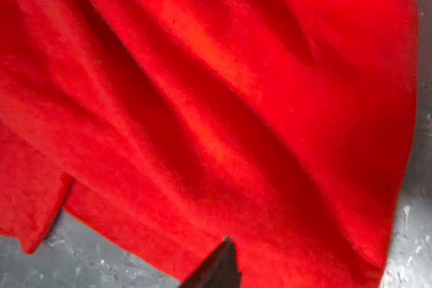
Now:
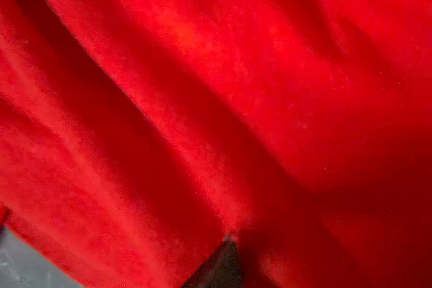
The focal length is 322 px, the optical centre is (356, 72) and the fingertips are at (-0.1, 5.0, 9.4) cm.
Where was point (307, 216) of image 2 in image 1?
[296, 178]
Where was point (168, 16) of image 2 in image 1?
[198, 39]
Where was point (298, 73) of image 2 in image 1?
[287, 74]
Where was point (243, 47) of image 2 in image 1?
[249, 58]
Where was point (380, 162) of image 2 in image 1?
[347, 136]
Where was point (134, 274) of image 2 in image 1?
[172, 226]
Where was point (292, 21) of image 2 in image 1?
[282, 39]
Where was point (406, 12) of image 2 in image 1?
[361, 30]
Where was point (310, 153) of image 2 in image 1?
[299, 130]
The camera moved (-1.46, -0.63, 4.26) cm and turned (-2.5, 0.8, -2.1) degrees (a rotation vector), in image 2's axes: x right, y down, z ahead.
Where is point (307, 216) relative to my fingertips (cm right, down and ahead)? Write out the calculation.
Match in image 1: (296, 178)
Lens distortion: small
Without the rotation = (296, 178) rotated by (2.5, -0.8, 2.1) degrees = (289, 161)
Disparity in y = 161 − 216 = -55 px
Pixels from centre = 161 − 72 = 89 px
Depth = (focal length × move down − pixels from centre × move ahead) ÷ disparity = (322 × (-0.63) − 89 × 4.26) ÷ (-55) = (-202.86 − 379.14) ÷ (-55) = -582 ÷ (-55) = 10.6 cm
Right of the camera ≈ -1.6 cm
Down from the camera ≈ 4.4 cm
Offset = (right, down, depth) − fingertips = (-1.6, 4.4, 10.6) − (-0.1, 5.0, 9.4) = (-1.5, -0.6, 1.2) cm
Between the fingers? maybe
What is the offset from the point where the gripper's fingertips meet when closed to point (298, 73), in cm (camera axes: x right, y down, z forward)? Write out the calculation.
Match in image 1: (287, 74)
Lens distortion: small
Without the rotation = (287, 74) rotated by (2.5, -0.8, 2.1) degrees = (282, 57)
Disparity in x = 282 − 298 = -16 px
Pixels from centre = 282 − 356 = -74 px
Depth = (focal length × move right − pixels from centre × move ahead) ÷ disparity = (322 × (-1.46) − (-74) × 4.26) ÷ (-16) = (-470.12 − (-315.24)) ÷ (-16) = -154.88 ÷ (-16) = 9.7 cm
Right of the camera = (x − centre x) × depth ÷ focal length = (298 − 356) × 9.7 ÷ 322 = -1.7 cm
Down from the camera = (y − centre y) × depth ÷ focal length = (73 − 72) × 9.7 ÷ 322 = 0.0 cm
Offset = (right, down, depth) − fingertips = (-1.7, 0.0, 9.7) − (-0.1, 5.0, 9.4) = (-1.6, -5.0, 0.3) cm
Between the fingers? no
